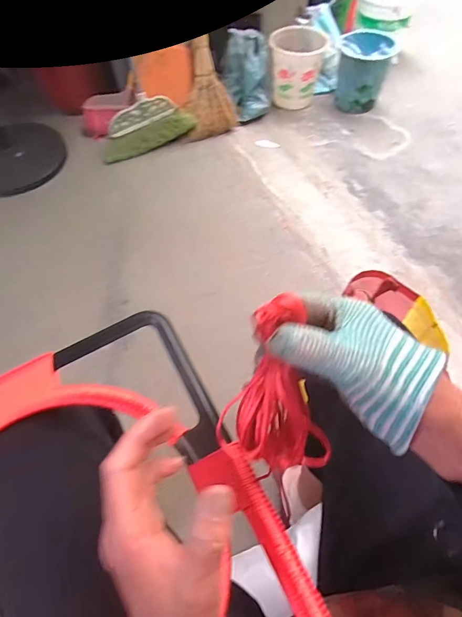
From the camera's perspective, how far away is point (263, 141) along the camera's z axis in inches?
56.72

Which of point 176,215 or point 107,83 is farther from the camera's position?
point 107,83

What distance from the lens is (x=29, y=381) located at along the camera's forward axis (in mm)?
358

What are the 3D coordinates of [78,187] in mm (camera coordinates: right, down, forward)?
(-538, -427, 1307)

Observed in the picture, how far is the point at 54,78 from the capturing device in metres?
1.403

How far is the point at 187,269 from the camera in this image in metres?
1.083

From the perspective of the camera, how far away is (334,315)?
259mm

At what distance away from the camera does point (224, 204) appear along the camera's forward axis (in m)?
1.240

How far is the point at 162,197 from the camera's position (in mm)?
1249

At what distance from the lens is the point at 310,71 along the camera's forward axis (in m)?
1.462

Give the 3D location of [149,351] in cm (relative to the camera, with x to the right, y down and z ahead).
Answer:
(-21.3, 11.1, 96.5)

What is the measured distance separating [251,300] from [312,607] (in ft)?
2.621

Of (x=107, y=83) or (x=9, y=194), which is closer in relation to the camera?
(x=9, y=194)

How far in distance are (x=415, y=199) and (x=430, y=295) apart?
0.405 meters

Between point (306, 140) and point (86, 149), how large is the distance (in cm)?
85.4

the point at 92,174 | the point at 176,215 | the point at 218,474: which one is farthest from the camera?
the point at 92,174

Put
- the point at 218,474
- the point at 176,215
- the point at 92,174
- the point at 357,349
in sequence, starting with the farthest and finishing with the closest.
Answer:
the point at 92,174
the point at 176,215
the point at 218,474
the point at 357,349

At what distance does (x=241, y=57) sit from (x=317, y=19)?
408 mm

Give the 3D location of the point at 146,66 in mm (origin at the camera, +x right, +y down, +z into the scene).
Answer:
(-285, -812, 1244)

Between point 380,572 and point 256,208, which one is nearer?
point 380,572

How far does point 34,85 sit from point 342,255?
1.512 meters

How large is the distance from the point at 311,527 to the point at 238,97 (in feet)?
4.956

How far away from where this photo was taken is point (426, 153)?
4.665ft
